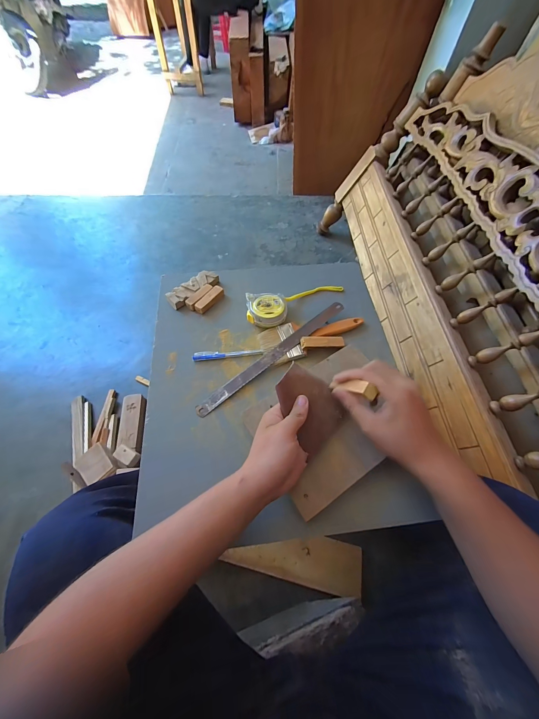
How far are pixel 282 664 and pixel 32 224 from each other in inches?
74.90

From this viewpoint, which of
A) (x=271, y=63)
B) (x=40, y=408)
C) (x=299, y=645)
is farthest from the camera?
(x=271, y=63)

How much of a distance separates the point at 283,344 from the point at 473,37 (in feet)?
3.823

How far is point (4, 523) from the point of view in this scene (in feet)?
2.426

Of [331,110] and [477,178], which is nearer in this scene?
[477,178]

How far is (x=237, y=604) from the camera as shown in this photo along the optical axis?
0.661 meters

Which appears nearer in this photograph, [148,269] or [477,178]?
[477,178]

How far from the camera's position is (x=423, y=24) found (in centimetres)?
94.9

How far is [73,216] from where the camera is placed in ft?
4.498

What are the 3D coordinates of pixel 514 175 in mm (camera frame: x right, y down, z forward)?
(554, -415, 605)

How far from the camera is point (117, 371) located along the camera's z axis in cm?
94.0

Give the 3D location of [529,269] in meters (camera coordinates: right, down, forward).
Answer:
(0.540, -0.187, 0.555)

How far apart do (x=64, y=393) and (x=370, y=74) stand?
1.721 metres

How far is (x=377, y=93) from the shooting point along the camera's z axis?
1152 mm

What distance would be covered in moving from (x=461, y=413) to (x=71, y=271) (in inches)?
59.64

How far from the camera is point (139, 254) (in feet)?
3.956

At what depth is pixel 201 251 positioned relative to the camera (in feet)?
3.983

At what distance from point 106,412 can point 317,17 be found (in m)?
1.515

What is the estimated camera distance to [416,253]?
79.5cm

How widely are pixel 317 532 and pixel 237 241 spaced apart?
4.039ft

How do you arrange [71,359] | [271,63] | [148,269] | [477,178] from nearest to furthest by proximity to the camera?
[477,178]
[71,359]
[148,269]
[271,63]

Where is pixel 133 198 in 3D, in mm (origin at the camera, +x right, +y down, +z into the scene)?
(-716, -849, 1413)

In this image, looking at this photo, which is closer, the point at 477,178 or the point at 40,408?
the point at 477,178
